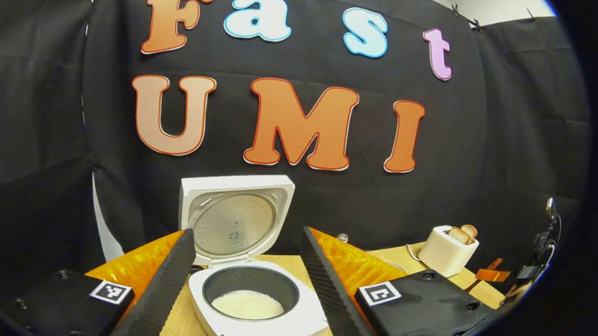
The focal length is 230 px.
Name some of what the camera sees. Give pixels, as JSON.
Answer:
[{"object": "rice cooker", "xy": [257, 316]}]

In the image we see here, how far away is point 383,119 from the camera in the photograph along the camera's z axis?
30.04 inches

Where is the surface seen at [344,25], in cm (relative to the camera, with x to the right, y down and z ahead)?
(19.5, -55.1, 65.5)

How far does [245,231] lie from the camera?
1.585 ft

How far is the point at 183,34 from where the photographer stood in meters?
0.583

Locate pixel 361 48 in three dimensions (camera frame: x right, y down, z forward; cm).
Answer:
(24.3, -45.6, 68.5)

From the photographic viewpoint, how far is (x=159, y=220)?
31.77 inches

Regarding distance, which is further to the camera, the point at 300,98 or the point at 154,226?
the point at 154,226

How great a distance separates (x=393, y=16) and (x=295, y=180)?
0.813 m

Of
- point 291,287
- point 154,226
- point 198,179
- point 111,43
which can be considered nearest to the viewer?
point 198,179

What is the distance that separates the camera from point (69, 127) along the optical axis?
493 mm

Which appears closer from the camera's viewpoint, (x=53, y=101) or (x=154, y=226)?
(x=53, y=101)

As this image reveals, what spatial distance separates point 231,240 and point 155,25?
2.769ft

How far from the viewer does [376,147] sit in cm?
79.0

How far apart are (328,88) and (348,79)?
0.281 feet

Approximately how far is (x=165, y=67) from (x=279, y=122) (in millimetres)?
453

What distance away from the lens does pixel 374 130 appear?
2.525ft

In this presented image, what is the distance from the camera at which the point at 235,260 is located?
0.503 m
